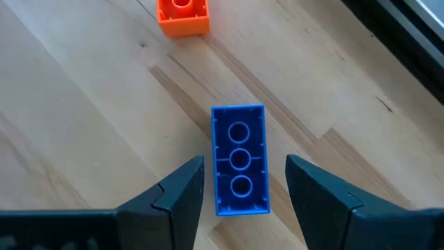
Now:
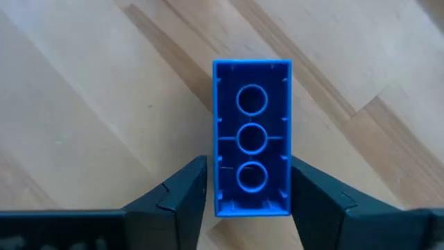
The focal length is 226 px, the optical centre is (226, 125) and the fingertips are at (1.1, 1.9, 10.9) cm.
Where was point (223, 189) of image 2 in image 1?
[221, 196]
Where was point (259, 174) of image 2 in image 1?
[247, 184]
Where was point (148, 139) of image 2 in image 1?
[165, 161]
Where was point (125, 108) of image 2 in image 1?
[148, 139]
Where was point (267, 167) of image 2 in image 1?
[251, 179]
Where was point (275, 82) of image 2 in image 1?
[253, 119]
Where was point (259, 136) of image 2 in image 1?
[245, 157]
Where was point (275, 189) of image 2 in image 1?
[258, 194]
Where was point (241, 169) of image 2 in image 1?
[233, 181]
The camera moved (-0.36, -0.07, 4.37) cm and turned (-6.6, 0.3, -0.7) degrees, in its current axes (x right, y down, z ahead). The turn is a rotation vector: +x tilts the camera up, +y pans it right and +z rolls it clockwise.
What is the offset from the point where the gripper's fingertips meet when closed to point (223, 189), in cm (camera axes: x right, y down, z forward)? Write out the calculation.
Match in image 1: (221, 196)
Lens distortion: small
With the camera's turn undone = (221, 196) rotated by (6.6, -0.3, 0.7) degrees = (219, 168)
Shift in y = 168 - 189 = -21 px
Pixels from centre = 168 - 125 = 43 px
Depth = (focal length * move down - pixels from centre * move ahead) / shift = (226 * (-0.07) - 43 * 4.37) / (-21) = (-15.82 - 187.91) / (-21) = -203.73 / (-21) = 9.7 cm
Right of the camera = (x - centre x) * depth / focal length = (223 - 226) * 9.7 / 226 = -0.1 cm
Down from the camera = (y - centre y) * depth / focal length = (189 - 125) * 9.7 / 226 = 2.7 cm
Offset = (right, down, depth) - fingertips = (-0.1, 2.7, 9.7) - (1.1, 1.9, 10.9) = (-1.2, 0.8, -1.2) cm
Between the fingers? yes
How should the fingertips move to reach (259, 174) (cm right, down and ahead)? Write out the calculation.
Match in image 1: (247, 184)
Lens distortion: small
With the camera's turn undone = (247, 184) rotated by (6.6, -0.3, 0.7) degrees = (245, 157)
Shift in y = 157 - 174 = -17 px
Pixels from centre = 157 - 125 = 32 px
Depth = (focal length * move down - pixels from centre * move ahead) / shift = (226 * (-0.07) - 32 * 4.37) / (-17) = (-15.82 - 139.84) / (-17) = -155.66 / (-17) = 9.2 cm
Right of the camera = (x - centre x) * depth / focal length = (259 - 226) * 9.2 / 226 = 1.3 cm
Down from the camera = (y - centre y) * depth / focal length = (174 - 125) * 9.2 / 226 = 2.0 cm
Offset = (right, down, depth) - fingertips = (1.3, 2.0, 9.2) - (1.1, 1.9, 10.9) = (0.2, 0.1, -1.7) cm
Between the fingers? yes
